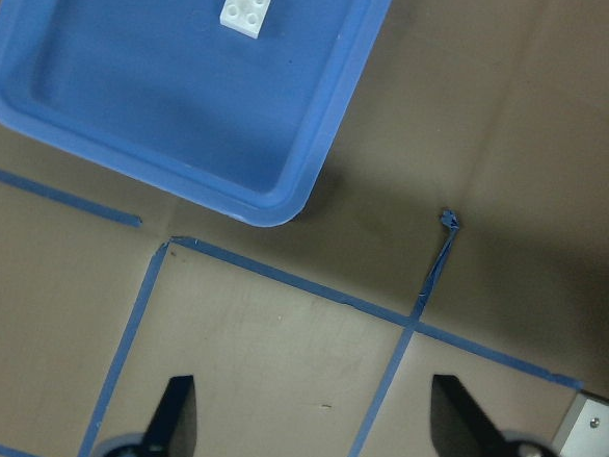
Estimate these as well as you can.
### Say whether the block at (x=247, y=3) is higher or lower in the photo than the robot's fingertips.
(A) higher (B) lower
(A)

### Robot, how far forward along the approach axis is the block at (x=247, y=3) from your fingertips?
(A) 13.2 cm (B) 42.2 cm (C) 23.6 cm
(C)

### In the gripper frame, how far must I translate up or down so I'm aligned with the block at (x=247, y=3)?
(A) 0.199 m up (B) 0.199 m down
(A)

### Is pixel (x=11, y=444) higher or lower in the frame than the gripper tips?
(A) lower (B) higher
(A)

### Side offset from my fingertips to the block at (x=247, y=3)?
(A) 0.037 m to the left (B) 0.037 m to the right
(A)

